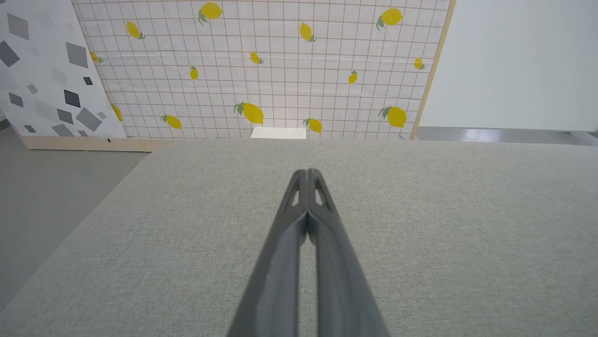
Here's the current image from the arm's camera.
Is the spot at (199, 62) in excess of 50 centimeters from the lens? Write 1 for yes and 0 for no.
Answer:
1
